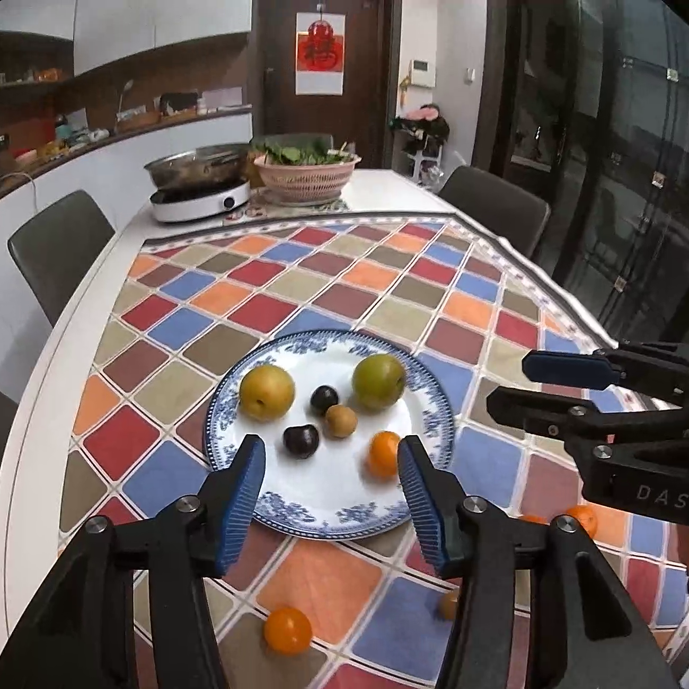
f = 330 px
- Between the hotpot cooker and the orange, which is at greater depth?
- The hotpot cooker is farther.
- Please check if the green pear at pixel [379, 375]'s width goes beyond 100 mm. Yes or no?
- No
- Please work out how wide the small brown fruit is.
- Maybe 27 mm.
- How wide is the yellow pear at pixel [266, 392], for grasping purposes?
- Around 47 mm across.
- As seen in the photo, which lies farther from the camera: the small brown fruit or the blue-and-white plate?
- The small brown fruit.
